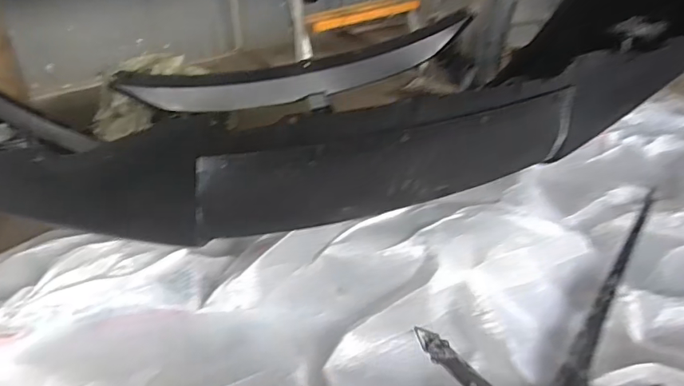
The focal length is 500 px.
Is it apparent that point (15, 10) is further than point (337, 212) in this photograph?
Yes

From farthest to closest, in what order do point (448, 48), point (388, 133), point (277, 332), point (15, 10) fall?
1. point (15, 10)
2. point (448, 48)
3. point (277, 332)
4. point (388, 133)

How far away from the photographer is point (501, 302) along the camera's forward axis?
102.4 cm

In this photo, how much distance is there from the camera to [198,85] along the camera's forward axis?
4.313ft

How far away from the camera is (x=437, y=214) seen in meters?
1.082

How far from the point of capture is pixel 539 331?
40.76 inches

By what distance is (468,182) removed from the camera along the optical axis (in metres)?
1.137

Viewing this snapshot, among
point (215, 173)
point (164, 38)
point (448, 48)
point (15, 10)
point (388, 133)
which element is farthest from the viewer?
point (164, 38)

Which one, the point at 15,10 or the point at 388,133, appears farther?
the point at 15,10

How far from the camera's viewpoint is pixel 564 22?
56.65 inches

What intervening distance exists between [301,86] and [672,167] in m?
1.065

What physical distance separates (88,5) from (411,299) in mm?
2215

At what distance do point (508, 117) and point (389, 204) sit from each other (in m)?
0.295

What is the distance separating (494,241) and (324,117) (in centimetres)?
43.8

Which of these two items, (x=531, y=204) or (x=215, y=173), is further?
(x=531, y=204)

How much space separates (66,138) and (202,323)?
0.498 meters

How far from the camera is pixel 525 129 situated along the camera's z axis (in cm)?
109.1

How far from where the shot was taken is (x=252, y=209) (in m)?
0.920

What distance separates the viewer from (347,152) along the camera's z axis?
93.4 centimetres

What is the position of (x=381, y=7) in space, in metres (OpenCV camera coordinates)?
(0.174, -0.829, 2.198)

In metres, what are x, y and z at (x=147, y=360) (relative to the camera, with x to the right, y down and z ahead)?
(-0.401, 0.343, 1.002)

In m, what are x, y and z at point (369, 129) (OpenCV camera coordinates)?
(0.049, -0.119, 0.923)

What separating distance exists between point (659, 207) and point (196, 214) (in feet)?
3.868
